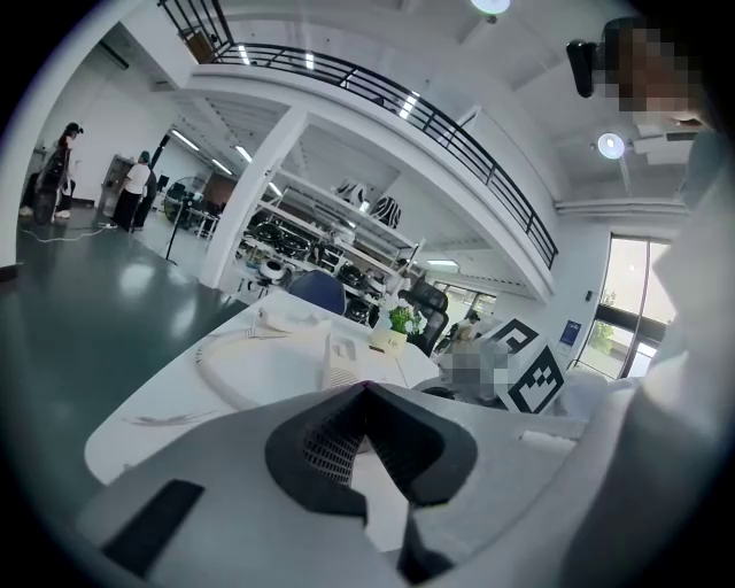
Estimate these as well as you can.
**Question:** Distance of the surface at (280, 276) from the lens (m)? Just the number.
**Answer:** 1.915

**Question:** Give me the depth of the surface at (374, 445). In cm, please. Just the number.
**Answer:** 8.2

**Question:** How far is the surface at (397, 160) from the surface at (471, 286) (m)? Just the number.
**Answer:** 3.861

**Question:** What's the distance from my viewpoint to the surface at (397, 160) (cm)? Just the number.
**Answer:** 170.0

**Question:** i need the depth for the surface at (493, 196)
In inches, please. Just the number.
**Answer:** 73.0

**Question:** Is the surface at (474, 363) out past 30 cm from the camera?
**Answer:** no

